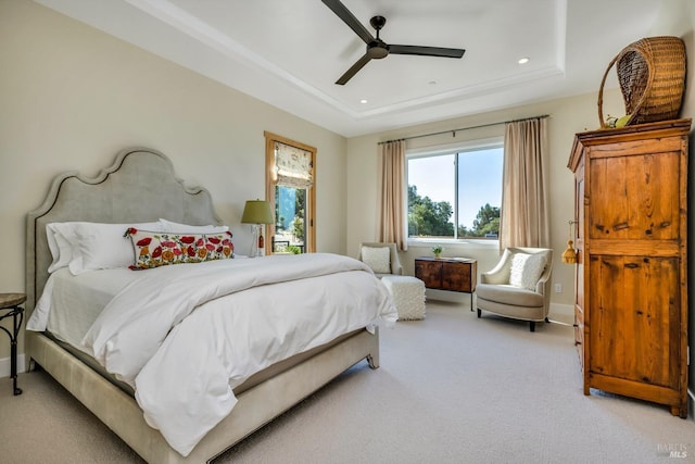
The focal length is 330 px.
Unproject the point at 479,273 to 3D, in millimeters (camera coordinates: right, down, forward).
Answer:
(1910, 597, 4828)

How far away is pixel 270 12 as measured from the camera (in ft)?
9.09

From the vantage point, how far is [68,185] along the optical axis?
8.69 ft

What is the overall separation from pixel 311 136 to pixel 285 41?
2.08 metres

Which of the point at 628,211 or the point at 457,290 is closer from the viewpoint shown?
the point at 628,211

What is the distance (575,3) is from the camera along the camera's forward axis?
2.48m

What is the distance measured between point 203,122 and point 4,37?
1.59m

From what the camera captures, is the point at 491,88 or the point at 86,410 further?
the point at 491,88

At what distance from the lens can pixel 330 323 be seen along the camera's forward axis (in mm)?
2016

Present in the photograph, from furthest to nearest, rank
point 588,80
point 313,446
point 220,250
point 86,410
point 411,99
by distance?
point 411,99, point 588,80, point 220,250, point 86,410, point 313,446

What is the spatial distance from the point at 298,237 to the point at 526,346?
3331 mm

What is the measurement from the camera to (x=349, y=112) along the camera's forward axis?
4.94 metres

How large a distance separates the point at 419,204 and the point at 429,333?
8.09 ft

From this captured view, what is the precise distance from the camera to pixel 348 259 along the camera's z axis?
254 centimetres

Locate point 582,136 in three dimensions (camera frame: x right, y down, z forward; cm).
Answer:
(152, -62, 216)

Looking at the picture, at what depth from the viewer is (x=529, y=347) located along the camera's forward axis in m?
3.12

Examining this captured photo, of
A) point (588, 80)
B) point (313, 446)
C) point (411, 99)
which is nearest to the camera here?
point (313, 446)

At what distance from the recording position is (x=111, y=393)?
1.59 m

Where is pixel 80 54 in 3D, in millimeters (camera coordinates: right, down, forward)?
(-2226, -1478, 2785)

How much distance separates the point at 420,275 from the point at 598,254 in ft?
8.96

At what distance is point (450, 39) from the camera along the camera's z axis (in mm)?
3195

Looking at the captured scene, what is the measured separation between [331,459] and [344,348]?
75 centimetres

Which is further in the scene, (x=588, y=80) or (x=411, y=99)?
(x=411, y=99)
